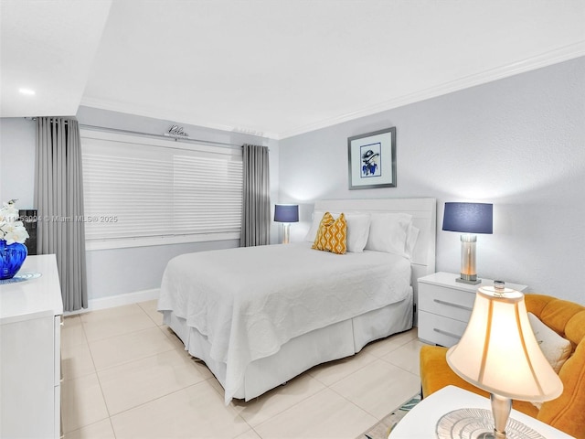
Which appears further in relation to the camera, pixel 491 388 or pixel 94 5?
pixel 94 5

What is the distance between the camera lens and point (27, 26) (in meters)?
1.46

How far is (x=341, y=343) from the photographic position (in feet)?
8.38

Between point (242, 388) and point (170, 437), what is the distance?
46 centimetres

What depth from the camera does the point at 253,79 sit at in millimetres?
3031

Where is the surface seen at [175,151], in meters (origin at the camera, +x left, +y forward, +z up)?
(1.62, 4.27, 0.95)

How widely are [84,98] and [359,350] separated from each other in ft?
13.0

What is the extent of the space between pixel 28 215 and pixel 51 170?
1.70 ft

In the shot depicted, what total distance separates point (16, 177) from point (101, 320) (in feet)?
5.71

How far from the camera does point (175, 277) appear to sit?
2.84 metres

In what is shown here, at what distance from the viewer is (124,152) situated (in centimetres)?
386

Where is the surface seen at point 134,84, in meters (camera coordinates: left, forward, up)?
(1.62, 3.15, 1.39)

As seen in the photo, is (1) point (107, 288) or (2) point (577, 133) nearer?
(2) point (577, 133)

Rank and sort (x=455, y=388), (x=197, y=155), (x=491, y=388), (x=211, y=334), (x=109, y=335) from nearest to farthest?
1. (x=491, y=388)
2. (x=455, y=388)
3. (x=211, y=334)
4. (x=109, y=335)
5. (x=197, y=155)

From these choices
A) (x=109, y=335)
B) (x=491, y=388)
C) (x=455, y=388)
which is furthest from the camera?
(x=109, y=335)

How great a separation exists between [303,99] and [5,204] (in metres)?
2.87

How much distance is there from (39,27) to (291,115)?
3049mm

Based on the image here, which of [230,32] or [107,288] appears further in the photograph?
[107,288]

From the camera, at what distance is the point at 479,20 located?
6.79 feet

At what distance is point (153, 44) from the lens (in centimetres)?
237

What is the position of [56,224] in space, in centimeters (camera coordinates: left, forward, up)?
(258, 335, -5)

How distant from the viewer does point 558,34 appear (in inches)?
87.7

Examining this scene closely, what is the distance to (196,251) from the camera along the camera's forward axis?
4508mm
